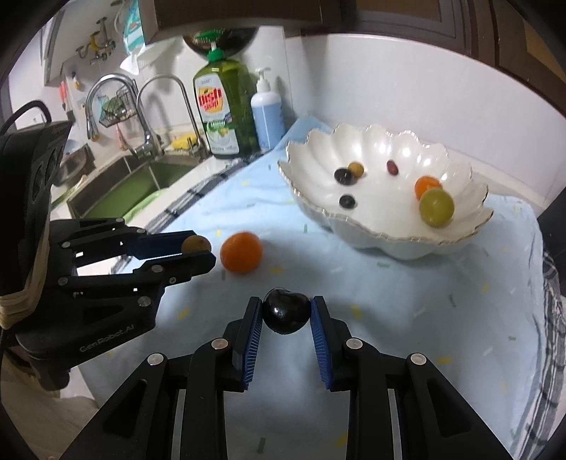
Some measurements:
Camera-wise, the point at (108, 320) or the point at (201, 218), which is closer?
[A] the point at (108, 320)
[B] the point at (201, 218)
A
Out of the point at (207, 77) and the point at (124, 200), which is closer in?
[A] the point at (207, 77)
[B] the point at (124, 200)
A
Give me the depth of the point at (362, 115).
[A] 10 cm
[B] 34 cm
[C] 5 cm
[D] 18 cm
B
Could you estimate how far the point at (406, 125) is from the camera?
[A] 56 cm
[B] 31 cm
B
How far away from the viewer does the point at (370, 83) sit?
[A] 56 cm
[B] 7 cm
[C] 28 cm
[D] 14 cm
C
